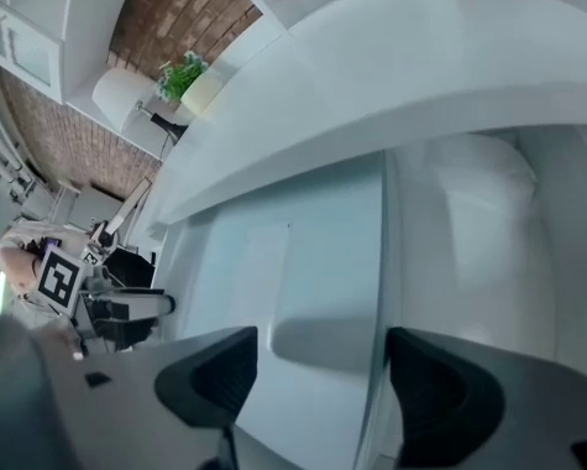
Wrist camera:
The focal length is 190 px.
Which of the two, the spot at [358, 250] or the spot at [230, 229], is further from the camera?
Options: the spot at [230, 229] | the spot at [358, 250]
the spot at [230, 229]
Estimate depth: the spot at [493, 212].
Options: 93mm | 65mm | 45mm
93mm
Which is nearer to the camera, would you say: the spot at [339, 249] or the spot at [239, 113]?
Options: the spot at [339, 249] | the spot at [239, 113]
the spot at [339, 249]
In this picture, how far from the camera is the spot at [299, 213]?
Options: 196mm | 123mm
123mm
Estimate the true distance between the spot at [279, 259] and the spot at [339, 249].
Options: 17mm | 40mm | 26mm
40mm
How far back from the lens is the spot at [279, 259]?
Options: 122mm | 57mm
122mm
